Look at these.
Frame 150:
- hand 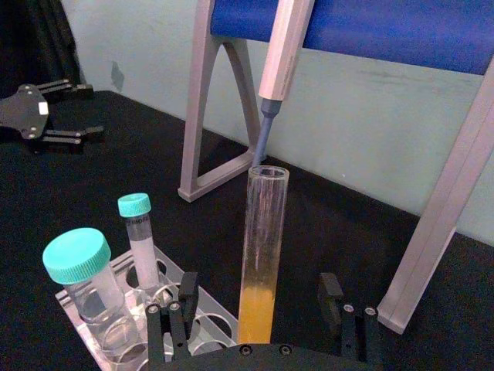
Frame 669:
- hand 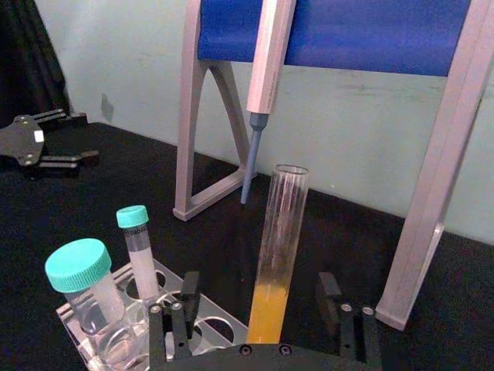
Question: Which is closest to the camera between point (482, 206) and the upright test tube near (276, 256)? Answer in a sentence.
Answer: Of point (482, 206) and the upright test tube near (276, 256), the lower depth value goes to the upright test tube near (276, 256).

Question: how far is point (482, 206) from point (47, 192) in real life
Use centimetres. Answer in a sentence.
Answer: The direct distance between point (47, 192) and point (482, 206) works out to 62.1 centimetres.

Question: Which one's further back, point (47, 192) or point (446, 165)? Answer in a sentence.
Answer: Of point (47, 192) and point (446, 165), the one with the larger depth is point (47, 192).

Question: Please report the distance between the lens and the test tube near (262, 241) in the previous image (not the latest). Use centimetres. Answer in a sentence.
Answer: The test tube near (262, 241) in the previous image (not the latest) sits 13.9 centimetres from the camera.

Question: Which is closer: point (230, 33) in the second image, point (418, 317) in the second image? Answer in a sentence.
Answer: Of point (230, 33) in the second image and point (418, 317) in the second image, the shallower in depth is point (418, 317) in the second image.

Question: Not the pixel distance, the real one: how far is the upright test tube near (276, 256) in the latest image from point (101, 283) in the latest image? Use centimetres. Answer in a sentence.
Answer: The 3D distance between the upright test tube near (276, 256) in the latest image and point (101, 283) in the latest image comes to 11.4 centimetres.

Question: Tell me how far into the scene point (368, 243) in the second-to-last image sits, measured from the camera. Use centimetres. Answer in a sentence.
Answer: The photo places point (368, 243) in the second-to-last image at a depth of 34.8 centimetres.

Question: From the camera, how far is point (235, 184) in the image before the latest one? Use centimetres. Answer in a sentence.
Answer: From the lens, point (235, 184) in the image before the latest one is about 45.0 centimetres away.

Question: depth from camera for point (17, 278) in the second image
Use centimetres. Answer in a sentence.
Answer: The depth of point (17, 278) in the second image is 33.5 centimetres.

